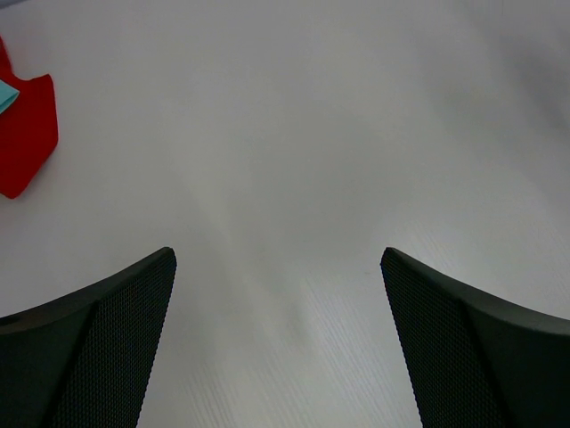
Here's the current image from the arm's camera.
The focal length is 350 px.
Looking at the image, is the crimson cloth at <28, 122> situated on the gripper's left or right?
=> left
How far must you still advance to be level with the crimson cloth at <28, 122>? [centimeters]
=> 22.5 cm
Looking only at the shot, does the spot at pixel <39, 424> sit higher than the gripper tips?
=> no
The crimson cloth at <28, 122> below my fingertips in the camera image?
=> no
